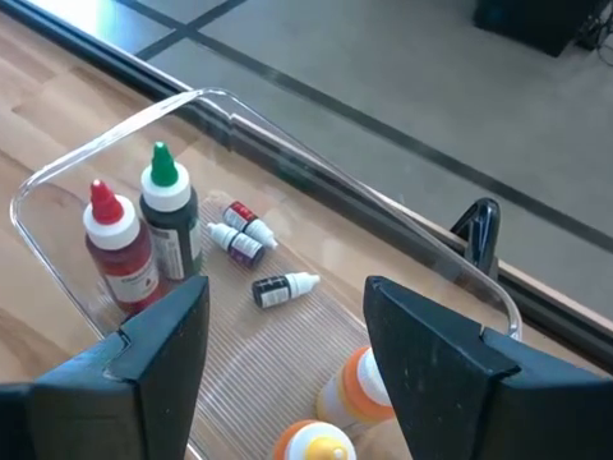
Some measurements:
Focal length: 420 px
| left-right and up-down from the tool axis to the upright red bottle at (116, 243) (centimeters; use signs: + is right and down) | (-8.5, 2.9) |
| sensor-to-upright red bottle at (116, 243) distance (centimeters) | 22.1 |
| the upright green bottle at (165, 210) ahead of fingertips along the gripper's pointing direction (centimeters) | 13.3 |
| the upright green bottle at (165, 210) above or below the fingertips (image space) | above |
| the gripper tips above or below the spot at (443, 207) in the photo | below |
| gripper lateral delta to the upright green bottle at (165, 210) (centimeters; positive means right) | -6.4 |
